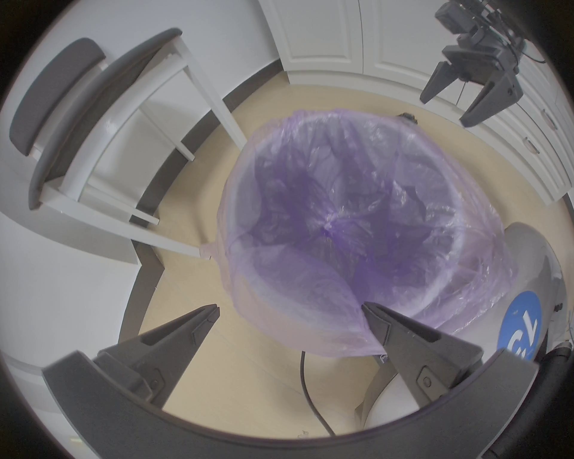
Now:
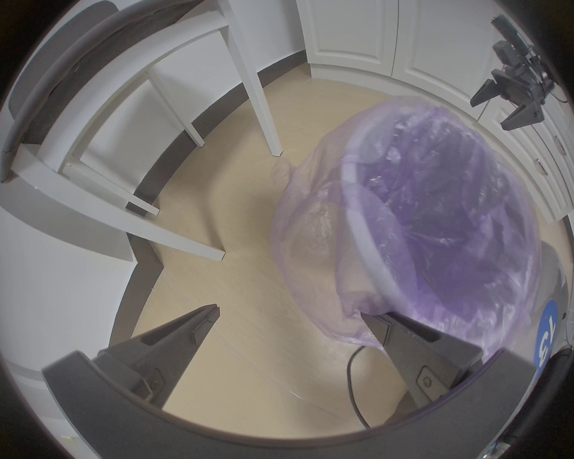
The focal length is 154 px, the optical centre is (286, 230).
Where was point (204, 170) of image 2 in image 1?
[195, 182]
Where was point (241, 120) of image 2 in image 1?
[226, 133]
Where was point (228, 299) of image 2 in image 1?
[215, 292]
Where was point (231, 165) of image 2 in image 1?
[217, 176]
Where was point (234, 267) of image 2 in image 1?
[219, 265]
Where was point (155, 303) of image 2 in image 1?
[159, 300]
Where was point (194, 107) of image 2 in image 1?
[182, 125]
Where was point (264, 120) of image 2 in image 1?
[235, 136]
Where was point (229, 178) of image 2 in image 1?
[215, 188]
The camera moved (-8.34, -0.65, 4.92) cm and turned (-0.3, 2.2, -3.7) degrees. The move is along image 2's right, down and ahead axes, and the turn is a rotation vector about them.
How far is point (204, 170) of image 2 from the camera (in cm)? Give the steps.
Match in image 1: (195, 182)
Lens distortion: too large to triangulate
Estimated depth ≈ 48.6 cm
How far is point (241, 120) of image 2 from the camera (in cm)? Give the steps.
Match in image 1: (226, 133)
Lens distortion: too large to triangulate
Estimated depth ≈ 55.1 cm
